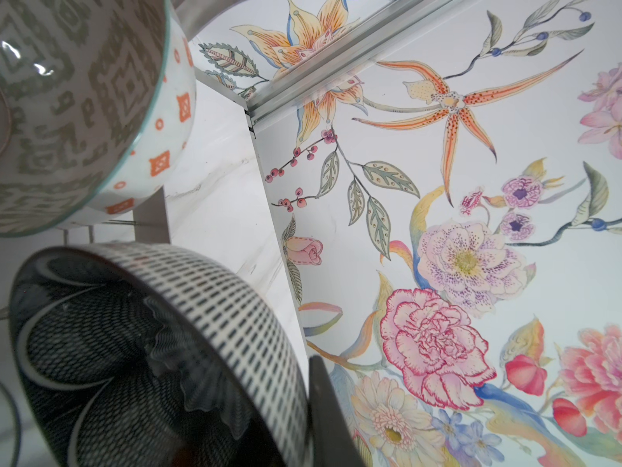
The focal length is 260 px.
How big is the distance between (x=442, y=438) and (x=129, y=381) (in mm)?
424

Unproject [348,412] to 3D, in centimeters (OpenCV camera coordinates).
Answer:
(5.9, 26.7, 43.2)

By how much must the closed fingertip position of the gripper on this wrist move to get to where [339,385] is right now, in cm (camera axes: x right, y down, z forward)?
(5.1, 18.2, 34.0)

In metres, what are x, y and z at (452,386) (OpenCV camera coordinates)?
(0.191, 0.193, 0.374)

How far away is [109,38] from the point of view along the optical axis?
12.6 centimetres

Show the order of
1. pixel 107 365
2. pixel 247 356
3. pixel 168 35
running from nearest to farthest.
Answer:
pixel 247 356 < pixel 168 35 < pixel 107 365

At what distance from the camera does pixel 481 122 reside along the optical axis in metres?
0.35

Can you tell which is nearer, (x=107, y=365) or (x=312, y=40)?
(x=107, y=365)

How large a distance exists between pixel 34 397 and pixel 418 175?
40.9 cm

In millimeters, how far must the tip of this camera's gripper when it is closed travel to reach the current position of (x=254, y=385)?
44

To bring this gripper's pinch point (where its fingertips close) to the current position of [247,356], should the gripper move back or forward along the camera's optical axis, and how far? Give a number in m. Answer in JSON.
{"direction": "back", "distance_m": 0.037}

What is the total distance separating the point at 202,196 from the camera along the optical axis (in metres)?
0.27

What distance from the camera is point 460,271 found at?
0.36 m

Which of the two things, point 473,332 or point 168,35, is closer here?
point 168,35

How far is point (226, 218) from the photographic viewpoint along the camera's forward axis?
294 mm

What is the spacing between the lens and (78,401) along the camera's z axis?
10.2cm

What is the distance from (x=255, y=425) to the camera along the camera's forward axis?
6.8cm

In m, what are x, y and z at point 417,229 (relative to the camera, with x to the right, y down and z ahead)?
(0.151, -0.006, 0.385)

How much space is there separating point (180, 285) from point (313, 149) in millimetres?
412

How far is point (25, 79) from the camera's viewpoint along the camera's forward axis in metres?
0.12

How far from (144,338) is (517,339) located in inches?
16.20

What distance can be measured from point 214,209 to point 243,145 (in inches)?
4.81

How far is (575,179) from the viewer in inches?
12.51

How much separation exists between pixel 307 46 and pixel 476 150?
278mm

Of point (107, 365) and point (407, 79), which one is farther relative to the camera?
point (407, 79)

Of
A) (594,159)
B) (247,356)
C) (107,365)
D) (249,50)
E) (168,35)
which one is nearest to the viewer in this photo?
(247,356)

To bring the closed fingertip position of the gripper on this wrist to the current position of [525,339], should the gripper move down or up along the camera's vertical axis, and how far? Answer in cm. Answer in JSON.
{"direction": "down", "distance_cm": 7.4}
